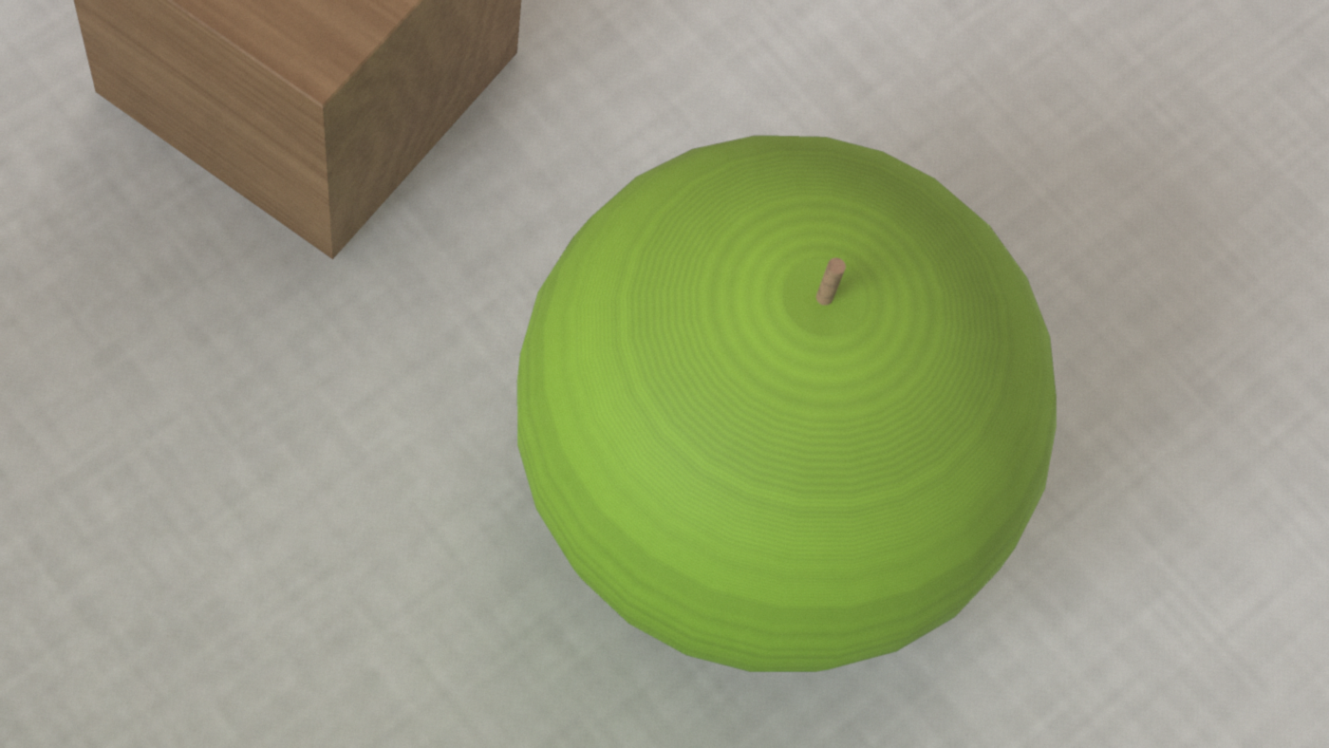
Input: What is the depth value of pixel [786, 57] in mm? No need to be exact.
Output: ~442 mm
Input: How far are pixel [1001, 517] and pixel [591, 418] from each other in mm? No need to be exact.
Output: ~62 mm
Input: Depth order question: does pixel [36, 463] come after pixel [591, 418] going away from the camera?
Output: yes
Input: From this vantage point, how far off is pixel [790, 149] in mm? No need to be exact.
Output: ~355 mm
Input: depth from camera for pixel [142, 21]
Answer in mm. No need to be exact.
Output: ~384 mm
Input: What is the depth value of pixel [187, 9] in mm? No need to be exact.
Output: ~371 mm
